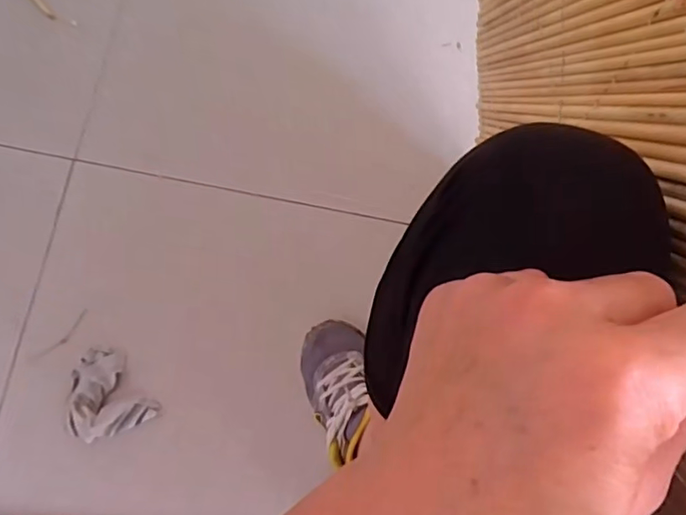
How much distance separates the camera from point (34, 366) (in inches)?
29.53

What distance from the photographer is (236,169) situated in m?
0.794

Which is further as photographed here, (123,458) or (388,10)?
(388,10)

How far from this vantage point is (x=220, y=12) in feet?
2.712

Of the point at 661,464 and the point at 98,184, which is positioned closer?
the point at 661,464

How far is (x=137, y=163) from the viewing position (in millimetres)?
773

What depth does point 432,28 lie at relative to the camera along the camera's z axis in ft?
2.553

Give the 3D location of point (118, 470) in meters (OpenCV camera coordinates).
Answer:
(-0.264, 0.262, 0.712)

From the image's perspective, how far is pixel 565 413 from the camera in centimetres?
11.2

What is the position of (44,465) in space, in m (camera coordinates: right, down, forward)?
(-0.350, 0.253, 0.724)

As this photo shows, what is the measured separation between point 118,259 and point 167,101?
227 mm

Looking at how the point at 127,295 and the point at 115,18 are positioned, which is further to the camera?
the point at 115,18

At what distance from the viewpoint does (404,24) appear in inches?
30.79

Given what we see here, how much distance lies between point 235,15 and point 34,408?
1.859ft

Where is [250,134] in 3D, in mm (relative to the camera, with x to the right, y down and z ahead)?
(-119, -166, 810)

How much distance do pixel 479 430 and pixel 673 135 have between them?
0.199 meters

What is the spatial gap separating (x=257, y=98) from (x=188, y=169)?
141 millimetres

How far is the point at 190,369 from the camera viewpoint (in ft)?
2.330

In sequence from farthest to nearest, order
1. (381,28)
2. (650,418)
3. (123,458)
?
1. (381,28)
2. (123,458)
3. (650,418)

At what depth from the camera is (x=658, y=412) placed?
0.358ft

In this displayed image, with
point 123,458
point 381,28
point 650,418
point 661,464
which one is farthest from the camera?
point 381,28

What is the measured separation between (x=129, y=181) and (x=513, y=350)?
2.335 ft
